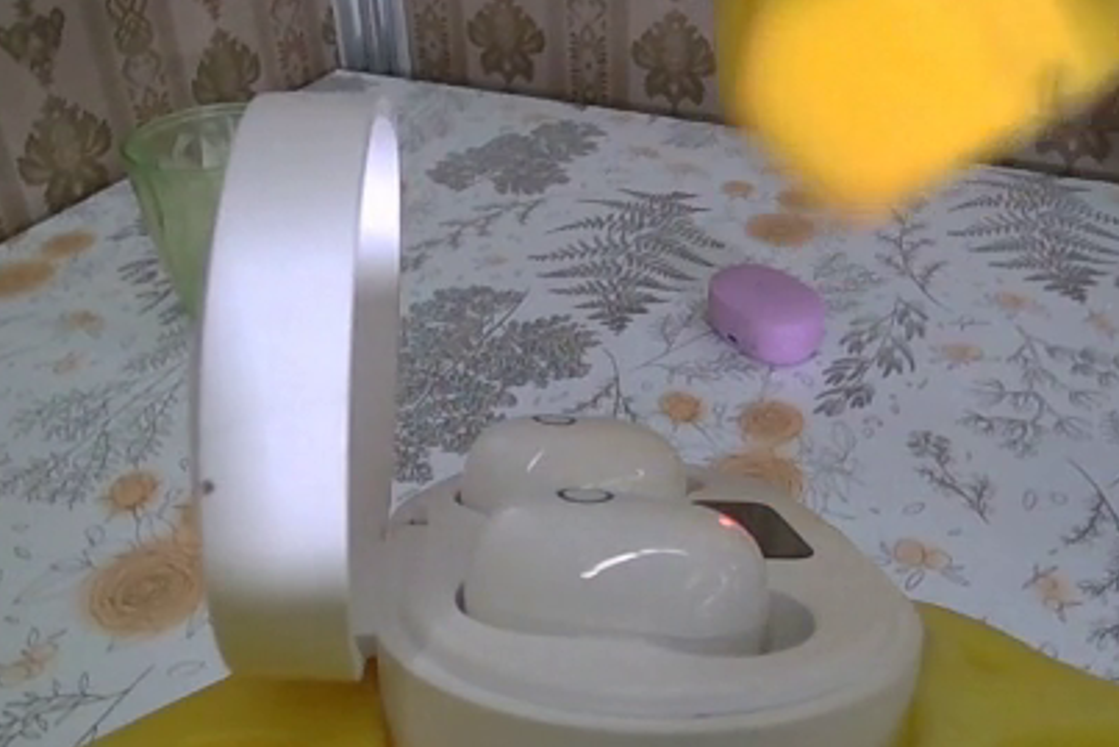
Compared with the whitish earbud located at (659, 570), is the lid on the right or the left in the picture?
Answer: left
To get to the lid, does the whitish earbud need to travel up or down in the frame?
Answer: up
